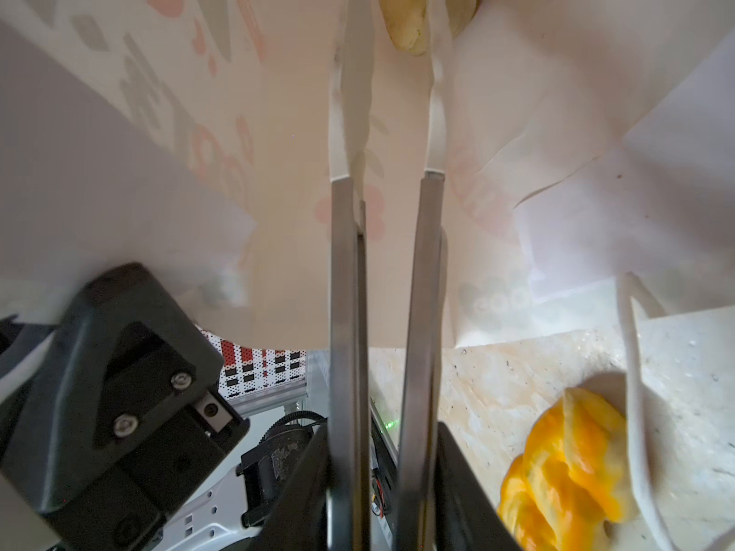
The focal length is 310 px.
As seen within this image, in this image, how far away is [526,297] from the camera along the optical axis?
6.74 inches

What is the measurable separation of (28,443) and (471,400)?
8.98 inches

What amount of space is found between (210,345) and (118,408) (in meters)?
0.034

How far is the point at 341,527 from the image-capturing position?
0.237 ft

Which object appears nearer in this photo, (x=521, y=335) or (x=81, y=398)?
(x=81, y=398)

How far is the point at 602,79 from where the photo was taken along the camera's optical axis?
0.126m

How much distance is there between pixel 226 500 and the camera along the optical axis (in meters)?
0.321

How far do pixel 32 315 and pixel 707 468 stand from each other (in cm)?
21.9

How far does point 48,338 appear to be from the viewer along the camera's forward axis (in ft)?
0.269

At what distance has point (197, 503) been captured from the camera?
0.326 meters

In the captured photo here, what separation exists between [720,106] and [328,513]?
0.549 feet

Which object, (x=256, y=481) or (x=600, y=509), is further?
(x=256, y=481)

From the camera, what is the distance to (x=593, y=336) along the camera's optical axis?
14.5 cm

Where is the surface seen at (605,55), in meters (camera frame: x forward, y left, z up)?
(0.124, -0.100, 0.087)

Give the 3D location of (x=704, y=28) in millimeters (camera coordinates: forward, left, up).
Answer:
(99, -114, 78)

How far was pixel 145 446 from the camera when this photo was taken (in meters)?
0.126

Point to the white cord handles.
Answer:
(636, 405)

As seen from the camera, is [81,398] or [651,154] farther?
[651,154]
